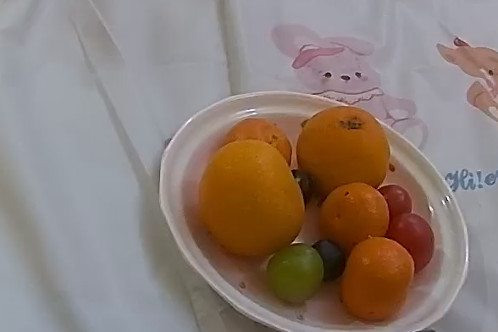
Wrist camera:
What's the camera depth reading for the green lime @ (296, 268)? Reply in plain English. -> Maybe 10.4 inches.
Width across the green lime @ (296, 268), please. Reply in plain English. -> Approximately 1.2 inches.
